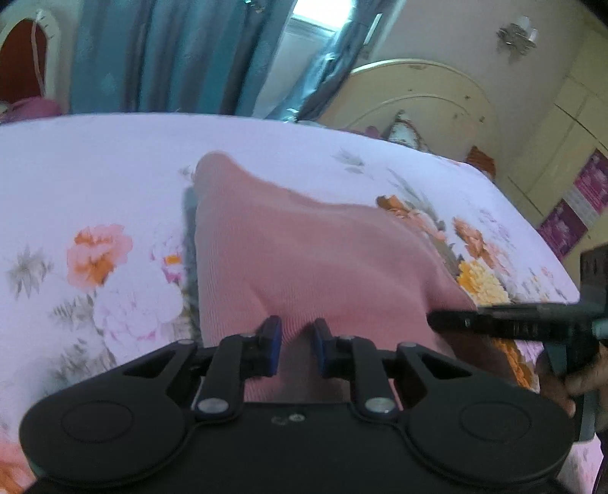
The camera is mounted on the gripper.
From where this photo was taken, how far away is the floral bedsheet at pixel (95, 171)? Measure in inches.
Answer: 8.7 inches.
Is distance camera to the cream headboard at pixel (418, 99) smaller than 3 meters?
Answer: Yes.
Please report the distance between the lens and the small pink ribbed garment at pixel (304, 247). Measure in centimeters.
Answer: 19.3 centimeters.
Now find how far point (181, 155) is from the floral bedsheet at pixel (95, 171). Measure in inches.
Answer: 3.9 inches.
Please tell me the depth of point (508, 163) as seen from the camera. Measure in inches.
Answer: 74.7 inches.
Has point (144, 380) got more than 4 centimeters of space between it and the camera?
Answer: Yes.
